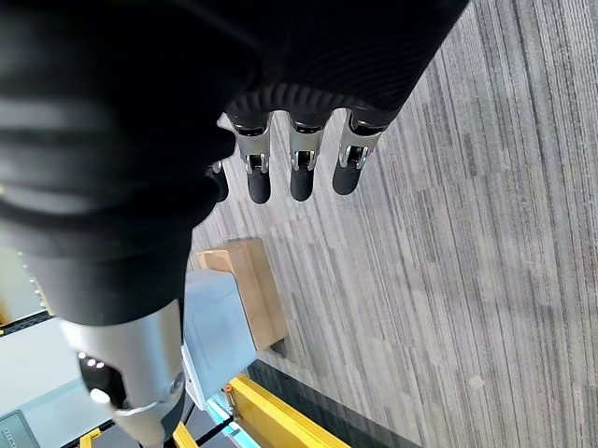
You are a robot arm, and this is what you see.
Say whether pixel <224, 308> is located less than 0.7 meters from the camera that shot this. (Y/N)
N

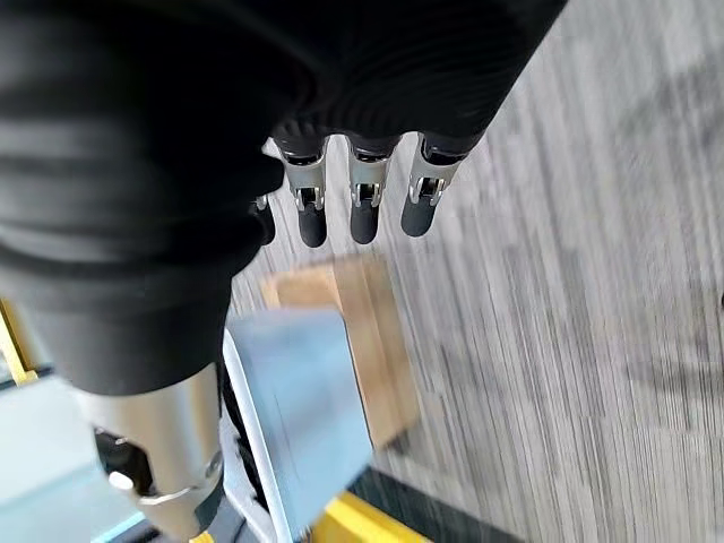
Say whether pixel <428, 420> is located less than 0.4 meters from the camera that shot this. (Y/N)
N

